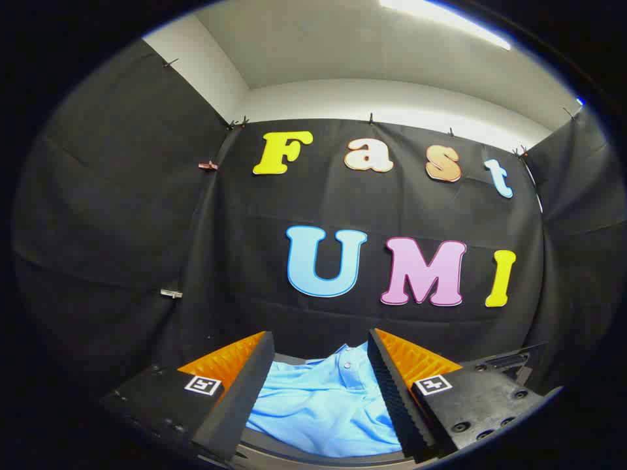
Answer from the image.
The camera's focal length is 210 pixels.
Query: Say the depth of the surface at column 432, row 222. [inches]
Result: 32.7 in
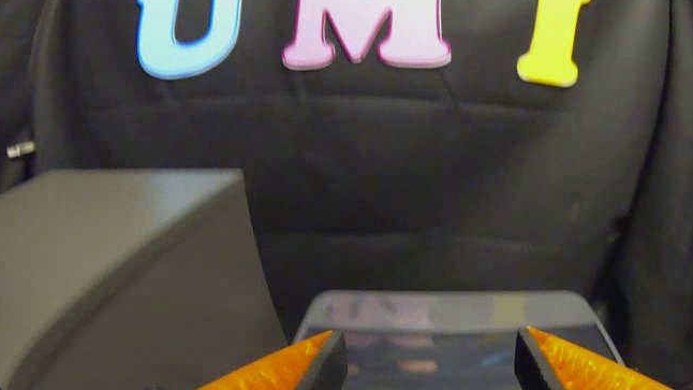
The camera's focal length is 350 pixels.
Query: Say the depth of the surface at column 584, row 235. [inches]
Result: 30.7 in
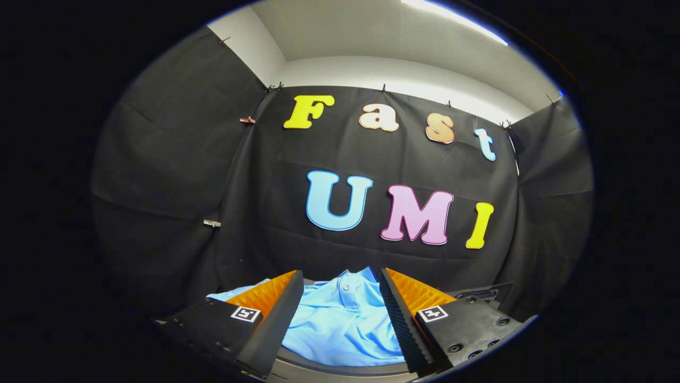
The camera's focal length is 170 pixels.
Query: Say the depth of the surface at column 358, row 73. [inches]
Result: 39.9 in
